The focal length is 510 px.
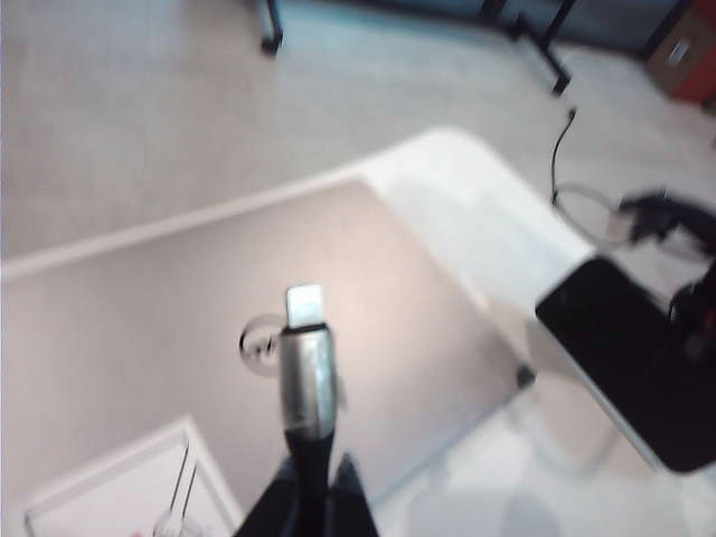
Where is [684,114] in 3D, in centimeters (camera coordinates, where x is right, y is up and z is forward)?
(154.9, 76.1, 249.5)

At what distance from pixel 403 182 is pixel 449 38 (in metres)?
2.023

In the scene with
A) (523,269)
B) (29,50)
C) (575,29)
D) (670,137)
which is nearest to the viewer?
(523,269)

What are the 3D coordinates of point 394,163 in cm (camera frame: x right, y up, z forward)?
(2.7, 10.7, 51.2)

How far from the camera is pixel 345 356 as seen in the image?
336 mm

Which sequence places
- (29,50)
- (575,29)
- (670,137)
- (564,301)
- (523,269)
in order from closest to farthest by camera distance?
(564,301) < (523,269) < (29,50) < (670,137) < (575,29)

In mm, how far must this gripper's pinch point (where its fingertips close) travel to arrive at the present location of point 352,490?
12

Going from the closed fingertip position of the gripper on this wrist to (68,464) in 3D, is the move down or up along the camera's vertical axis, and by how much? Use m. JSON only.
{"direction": "down", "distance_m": 0.058}

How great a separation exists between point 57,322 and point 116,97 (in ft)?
4.384

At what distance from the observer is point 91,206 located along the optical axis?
3.845ft

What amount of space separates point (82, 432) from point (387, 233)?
0.254 meters

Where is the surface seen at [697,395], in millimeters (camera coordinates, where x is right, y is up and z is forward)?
(219, -83, 338)

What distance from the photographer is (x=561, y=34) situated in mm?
2561

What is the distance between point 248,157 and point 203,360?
120.4 cm

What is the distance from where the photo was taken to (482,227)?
49.2 centimetres

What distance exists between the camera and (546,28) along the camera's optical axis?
246.8 centimetres

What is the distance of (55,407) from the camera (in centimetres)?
26.5

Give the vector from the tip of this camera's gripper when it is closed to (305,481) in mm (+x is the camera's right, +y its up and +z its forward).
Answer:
(-1, 2, -7)

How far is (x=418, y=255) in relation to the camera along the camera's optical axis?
41.6 centimetres

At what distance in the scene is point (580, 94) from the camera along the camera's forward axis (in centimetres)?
228.8

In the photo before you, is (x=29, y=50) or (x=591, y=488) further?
(x=29, y=50)

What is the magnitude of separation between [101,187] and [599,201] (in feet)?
5.135

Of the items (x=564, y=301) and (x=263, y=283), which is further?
(x=564, y=301)

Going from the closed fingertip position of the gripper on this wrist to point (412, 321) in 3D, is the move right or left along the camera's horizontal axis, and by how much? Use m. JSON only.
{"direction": "right", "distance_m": 0.042}

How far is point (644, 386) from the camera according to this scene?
359mm

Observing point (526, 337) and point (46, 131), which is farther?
point (46, 131)

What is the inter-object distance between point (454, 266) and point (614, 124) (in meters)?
2.112
